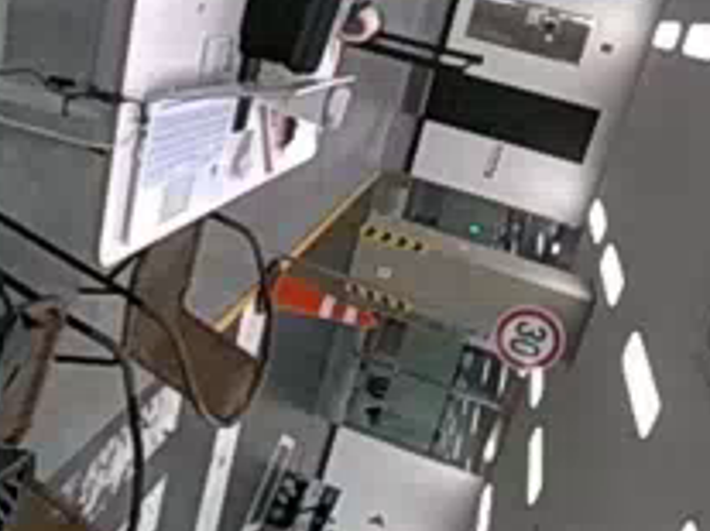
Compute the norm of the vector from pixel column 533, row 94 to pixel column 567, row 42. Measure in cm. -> I get 75.3 cm.
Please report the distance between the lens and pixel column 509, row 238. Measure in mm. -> It's roughly 10090 mm from the lens.
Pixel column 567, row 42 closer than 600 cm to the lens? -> no
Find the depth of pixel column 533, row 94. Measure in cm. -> It's about 959.3 cm away.
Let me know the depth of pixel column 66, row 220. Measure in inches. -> 91.6 in from the camera.
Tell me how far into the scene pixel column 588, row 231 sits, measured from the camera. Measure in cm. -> I'd estimate 969.6 cm.
